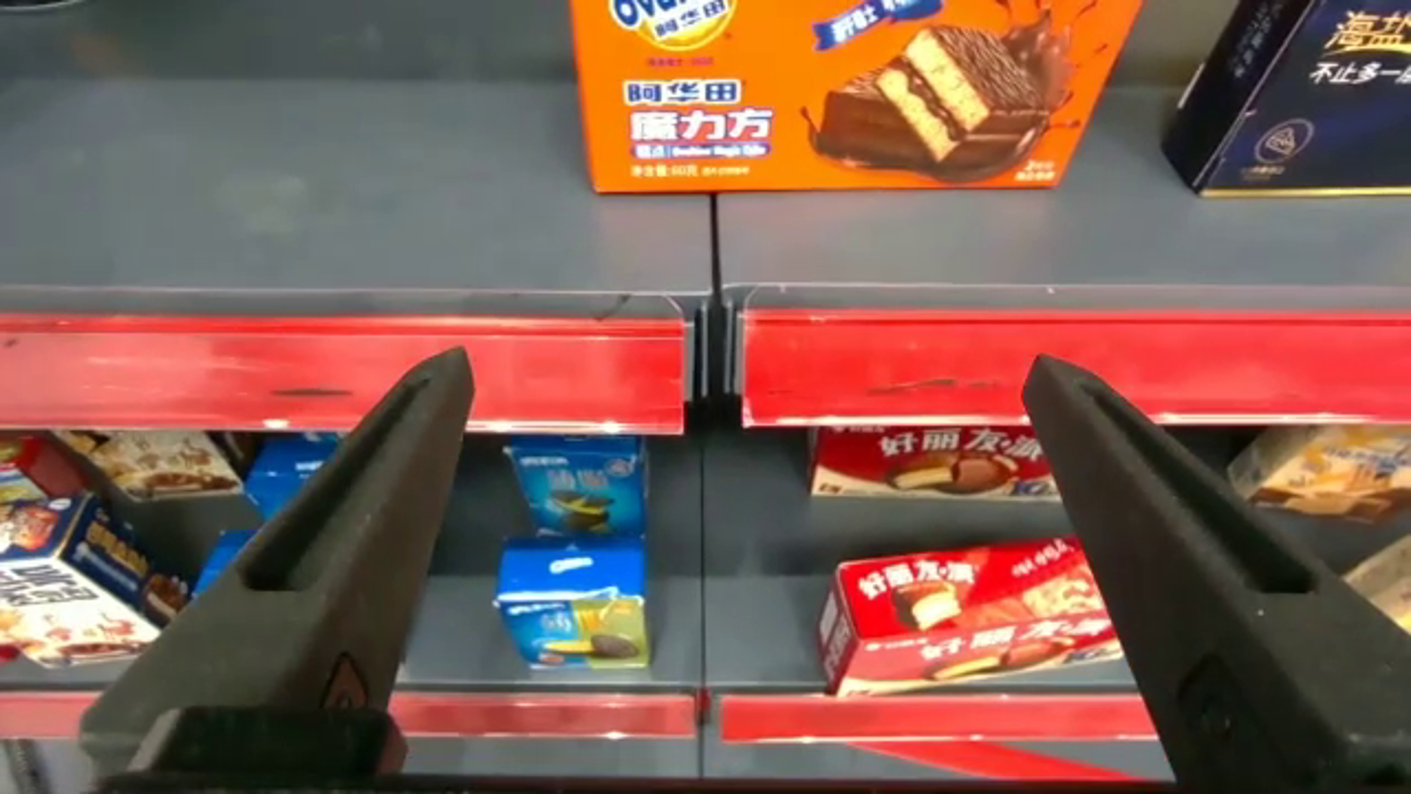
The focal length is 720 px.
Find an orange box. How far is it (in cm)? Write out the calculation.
Position in the image: (757, 95)
Edge pixels: (583, 95), (1096, 95)
Span in the image = 1096 − 583 = 513 px
Physical span ≈ 17.9 cm
Depth = focal length × physical span ÷ span in the image = 720 × 17.9 ÷ 513 = 25.1 cm
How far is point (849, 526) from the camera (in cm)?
64.7
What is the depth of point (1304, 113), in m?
0.252
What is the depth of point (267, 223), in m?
0.264
